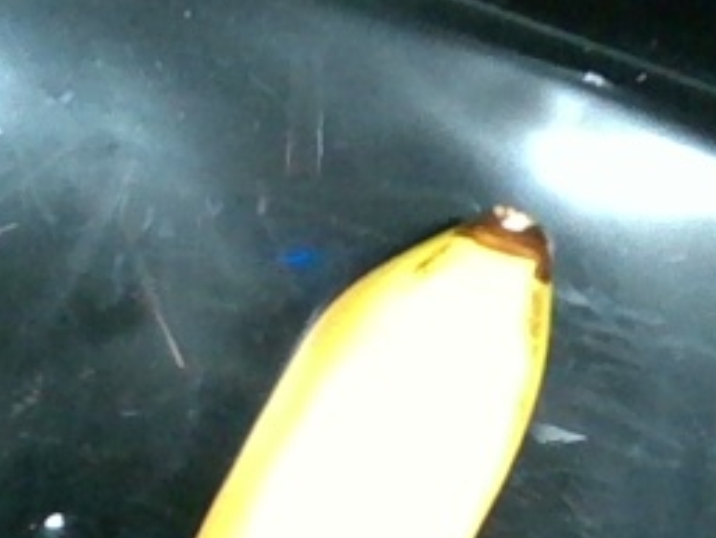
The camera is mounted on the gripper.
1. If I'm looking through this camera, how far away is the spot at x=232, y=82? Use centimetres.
Approximately 18.1 cm.
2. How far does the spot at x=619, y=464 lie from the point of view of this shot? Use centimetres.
Approximately 18.5 cm.
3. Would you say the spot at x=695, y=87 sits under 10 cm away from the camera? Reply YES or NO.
NO.
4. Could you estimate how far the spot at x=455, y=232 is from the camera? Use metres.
Approximately 0.160 m.
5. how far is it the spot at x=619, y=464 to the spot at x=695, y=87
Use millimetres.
Approximately 65 mm.
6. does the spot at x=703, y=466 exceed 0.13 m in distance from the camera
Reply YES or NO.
YES.
